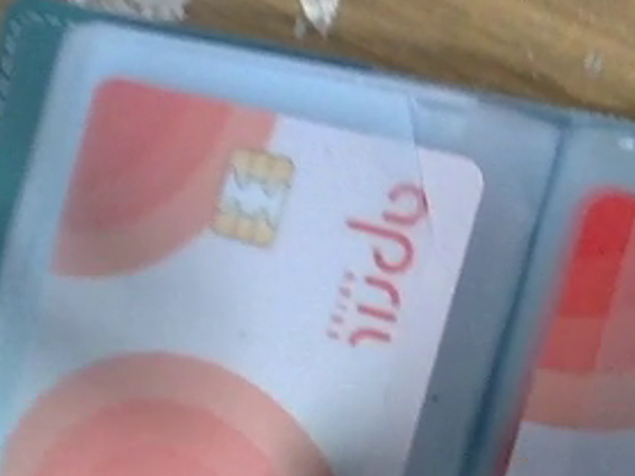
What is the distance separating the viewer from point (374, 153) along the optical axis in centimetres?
10.5

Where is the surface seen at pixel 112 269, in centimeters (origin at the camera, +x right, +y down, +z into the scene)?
(-2.7, 0.4, 11.7)

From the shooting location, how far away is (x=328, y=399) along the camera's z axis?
104 millimetres

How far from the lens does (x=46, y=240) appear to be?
122 millimetres

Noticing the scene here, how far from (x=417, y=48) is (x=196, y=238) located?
0.126 ft

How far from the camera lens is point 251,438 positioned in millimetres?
107

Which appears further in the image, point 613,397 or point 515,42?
point 515,42

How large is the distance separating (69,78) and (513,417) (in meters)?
0.074

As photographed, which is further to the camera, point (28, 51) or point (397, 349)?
point (28, 51)

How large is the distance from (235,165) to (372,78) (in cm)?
2.0

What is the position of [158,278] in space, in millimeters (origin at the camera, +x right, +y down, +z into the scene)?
(-20, 5, 114)

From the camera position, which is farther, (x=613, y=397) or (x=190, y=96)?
(x=190, y=96)

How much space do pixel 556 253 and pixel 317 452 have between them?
0.117ft

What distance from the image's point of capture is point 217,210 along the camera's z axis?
0.365ft

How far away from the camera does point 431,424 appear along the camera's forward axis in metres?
0.100

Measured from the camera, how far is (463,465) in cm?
10.0

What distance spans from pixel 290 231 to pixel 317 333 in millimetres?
13

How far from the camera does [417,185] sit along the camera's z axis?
0.338 ft

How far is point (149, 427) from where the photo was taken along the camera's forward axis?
4.42 inches

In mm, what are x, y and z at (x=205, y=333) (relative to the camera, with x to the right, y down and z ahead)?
(-14, 12, 110)
